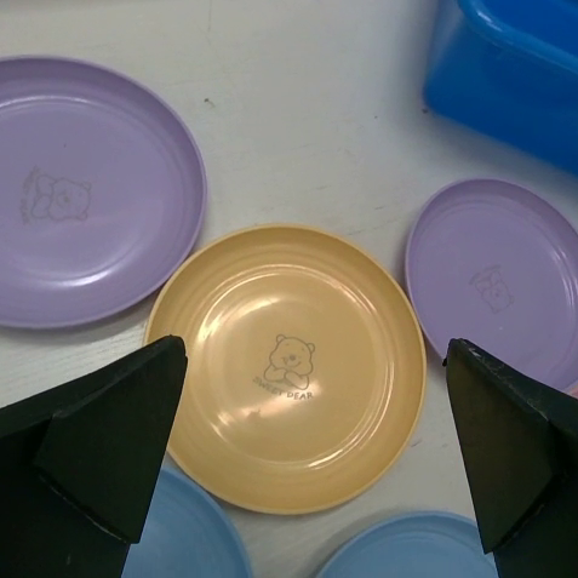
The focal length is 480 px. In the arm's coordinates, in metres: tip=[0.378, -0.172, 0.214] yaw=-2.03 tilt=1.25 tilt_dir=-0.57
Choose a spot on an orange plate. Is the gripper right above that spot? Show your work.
Orange plate: pixel (305, 388)
Spot straight below the gripper: (233, 412)
Gap right in the picture ≈ 0.051 m
Gap up in the picture ≈ 0.019 m
Picture right, in the arm's axes = (cos(yaw), sin(yaw)) = (cos(-2.03), sin(-2.03)) = (-0.443, -0.896)
Picture up, in the arm's axes = (-sin(yaw), cos(yaw)) = (0.896, -0.443)
Move = gap right · picture right + gap up · picture up = 0.051 · (-0.443, -0.896) + 0.019 · (0.896, -0.443) = (-0.006, -0.054) m
New position = tip + move = (0.378, -0.172) + (-0.006, -0.054) = (0.372, -0.226) m
Length of the move = √((-0.006)² + (-0.054)²) = 0.054 m
Lined up (within 0.02 m)? 0.054 ≥ 0.02, so no
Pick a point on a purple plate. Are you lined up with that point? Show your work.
Purple plate: pixel (79, 194)
Spot straight below the gripper: (233, 412)
Gap right in the picture ≈ -0.121 m
Gap up in the picture ≈ 0.147 m
Picture right, in the arm's axes = (cos(yaw), sin(yaw)) = (cos(-2.03), sin(-2.03)) = (-0.443, -0.896)
Picture up, in the arm's axes = (-sin(yaw), cos(yaw)) = (0.896, -0.443)
Move = gap right · picture right + gap up · picture up = -0.121 · (-0.443, -0.896) + 0.147 · (0.896, -0.443) = (0.185, 0.043) m
New position = tip + move = (0.378, -0.172) + (0.185, 0.043) = (0.563, -0.129) m
Length of the move = √(0.185² + 0.043²) = 0.190 m
Lined up (within 0.02 m)? 0.190 ≥ 0.02, so no
